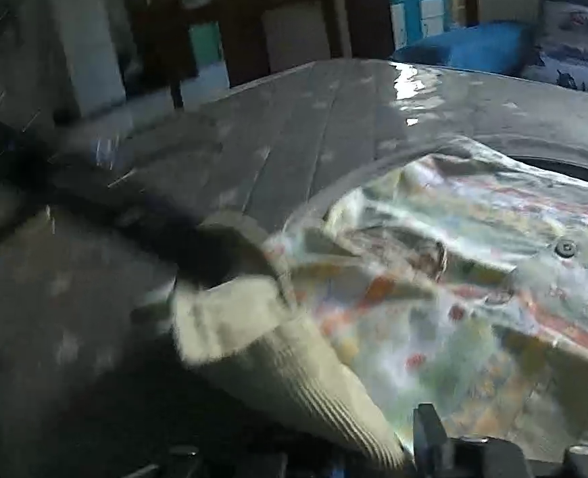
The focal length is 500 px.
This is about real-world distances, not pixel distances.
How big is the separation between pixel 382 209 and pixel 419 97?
297 millimetres

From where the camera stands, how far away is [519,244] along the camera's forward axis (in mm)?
294

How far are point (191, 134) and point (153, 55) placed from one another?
4.363 m

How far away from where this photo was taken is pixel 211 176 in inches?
19.40

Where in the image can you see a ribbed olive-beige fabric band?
(288, 367)

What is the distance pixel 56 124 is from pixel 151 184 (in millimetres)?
4620

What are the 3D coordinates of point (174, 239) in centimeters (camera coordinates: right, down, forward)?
(-4.0, -0.1, 16.5)

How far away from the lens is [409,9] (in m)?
3.217

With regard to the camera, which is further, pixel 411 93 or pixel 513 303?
pixel 411 93

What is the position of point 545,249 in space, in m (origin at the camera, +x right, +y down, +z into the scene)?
(0.154, 0.004, 0.282)

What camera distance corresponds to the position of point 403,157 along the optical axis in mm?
443

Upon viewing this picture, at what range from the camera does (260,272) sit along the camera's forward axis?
17.1 centimetres

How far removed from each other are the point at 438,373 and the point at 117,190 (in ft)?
0.461

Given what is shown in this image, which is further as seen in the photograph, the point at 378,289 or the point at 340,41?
the point at 340,41

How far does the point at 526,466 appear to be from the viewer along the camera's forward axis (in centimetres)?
7.3

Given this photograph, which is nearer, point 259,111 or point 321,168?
point 321,168

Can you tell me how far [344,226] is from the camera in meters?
0.347

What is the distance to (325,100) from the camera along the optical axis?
2.121 ft
